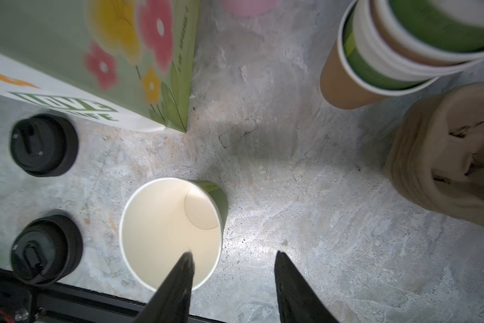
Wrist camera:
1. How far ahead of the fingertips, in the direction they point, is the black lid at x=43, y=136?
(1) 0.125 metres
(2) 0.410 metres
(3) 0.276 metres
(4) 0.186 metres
(4) 0.186 metres
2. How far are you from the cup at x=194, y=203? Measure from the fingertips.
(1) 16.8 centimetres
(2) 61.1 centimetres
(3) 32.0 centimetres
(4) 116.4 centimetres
(1) 16.8 centimetres
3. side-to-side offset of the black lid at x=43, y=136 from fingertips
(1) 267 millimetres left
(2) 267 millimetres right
(1) 267 millimetres left
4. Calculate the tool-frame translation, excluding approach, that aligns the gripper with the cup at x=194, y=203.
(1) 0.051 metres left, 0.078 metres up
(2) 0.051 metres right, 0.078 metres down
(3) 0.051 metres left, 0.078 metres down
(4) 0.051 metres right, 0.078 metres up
(3) 0.051 metres left, 0.078 metres down
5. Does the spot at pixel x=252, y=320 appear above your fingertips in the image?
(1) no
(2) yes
(1) no
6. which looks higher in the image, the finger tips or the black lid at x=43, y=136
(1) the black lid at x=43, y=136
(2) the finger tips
(1) the black lid at x=43, y=136
